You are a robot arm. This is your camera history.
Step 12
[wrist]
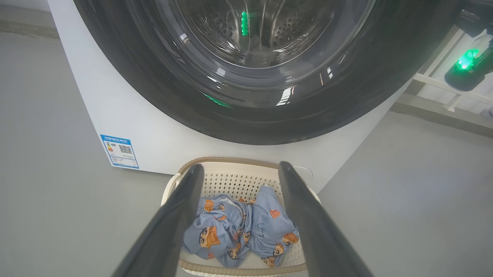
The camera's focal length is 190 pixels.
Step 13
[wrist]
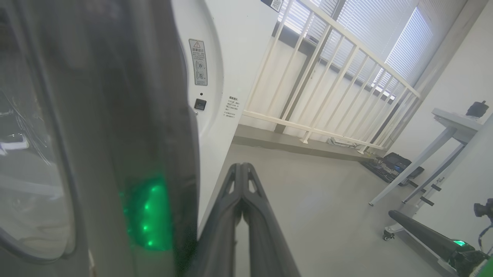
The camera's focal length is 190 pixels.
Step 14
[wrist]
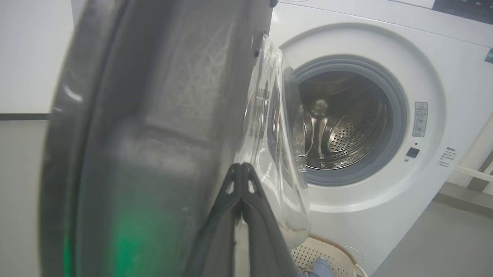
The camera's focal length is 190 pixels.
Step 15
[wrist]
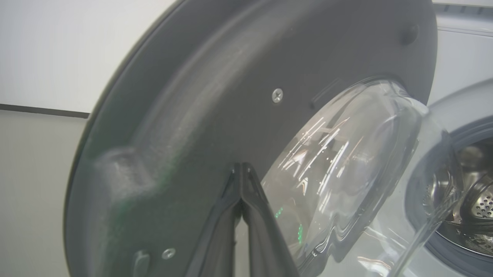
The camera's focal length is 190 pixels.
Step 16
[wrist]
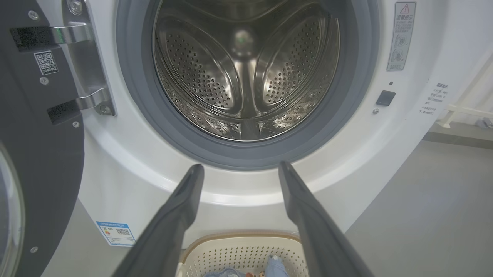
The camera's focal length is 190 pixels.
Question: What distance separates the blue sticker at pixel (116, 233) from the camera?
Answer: ~16 in

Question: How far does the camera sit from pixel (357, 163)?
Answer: ~13 in

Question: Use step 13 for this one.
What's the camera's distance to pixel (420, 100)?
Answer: ~78 in

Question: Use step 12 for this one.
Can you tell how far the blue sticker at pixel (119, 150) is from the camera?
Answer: ~17 in

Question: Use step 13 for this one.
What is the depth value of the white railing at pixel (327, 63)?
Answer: ~56 in

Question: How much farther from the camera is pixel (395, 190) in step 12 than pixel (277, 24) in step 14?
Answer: 10 in

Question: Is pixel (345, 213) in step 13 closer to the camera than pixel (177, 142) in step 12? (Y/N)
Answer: N

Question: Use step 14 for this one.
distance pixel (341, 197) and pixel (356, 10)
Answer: ~18 in

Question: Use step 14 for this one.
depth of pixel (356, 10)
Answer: ~15 in

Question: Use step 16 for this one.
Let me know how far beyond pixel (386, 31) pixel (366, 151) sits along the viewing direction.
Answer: ~4 in

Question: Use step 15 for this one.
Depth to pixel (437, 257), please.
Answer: ~14 in

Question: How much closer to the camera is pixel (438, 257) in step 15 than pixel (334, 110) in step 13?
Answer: 51 in

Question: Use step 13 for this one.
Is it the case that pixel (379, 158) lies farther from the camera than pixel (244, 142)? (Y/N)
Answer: Y

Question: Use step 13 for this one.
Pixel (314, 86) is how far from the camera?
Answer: ~59 in

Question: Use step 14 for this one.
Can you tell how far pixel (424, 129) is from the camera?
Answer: ~16 in

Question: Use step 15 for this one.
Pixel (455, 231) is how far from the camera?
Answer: ~13 in

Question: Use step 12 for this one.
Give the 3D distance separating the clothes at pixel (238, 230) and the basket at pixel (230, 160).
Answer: ~6 in

